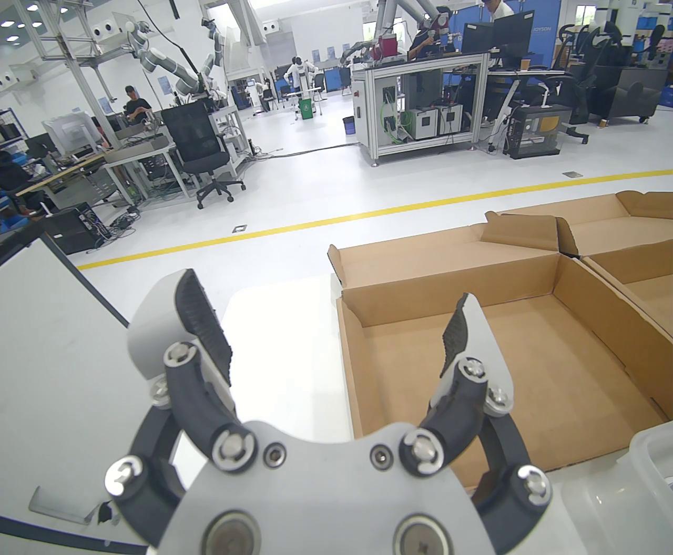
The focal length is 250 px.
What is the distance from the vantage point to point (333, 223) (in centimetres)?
204.7

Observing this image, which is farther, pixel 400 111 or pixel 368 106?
pixel 400 111

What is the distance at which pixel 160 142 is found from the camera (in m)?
2.896

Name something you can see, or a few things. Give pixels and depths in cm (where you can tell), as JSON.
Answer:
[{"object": "white counter", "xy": [283, 336], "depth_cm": 40.5}, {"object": "clear bin", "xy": [650, 452]}, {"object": "open cardboard box", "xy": [554, 378], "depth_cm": 26.8}]

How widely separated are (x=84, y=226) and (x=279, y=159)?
8.301 ft

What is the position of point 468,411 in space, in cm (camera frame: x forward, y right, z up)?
(6.9, 3.9, -3.7)

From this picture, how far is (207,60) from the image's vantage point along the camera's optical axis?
3.402 meters

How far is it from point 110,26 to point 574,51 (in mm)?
5565

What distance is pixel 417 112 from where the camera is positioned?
260.3 cm

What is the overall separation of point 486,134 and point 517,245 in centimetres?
334.4

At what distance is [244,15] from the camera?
148.81 inches

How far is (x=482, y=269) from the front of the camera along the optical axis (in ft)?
1.126

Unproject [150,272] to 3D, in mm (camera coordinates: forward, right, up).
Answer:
(1995, -1442, 67)

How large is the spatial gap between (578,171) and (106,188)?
18.344 ft

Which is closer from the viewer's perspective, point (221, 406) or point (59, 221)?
point (221, 406)

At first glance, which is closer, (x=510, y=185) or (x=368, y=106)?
(x=510, y=185)

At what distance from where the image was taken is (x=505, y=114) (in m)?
2.456

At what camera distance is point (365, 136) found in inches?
112.83
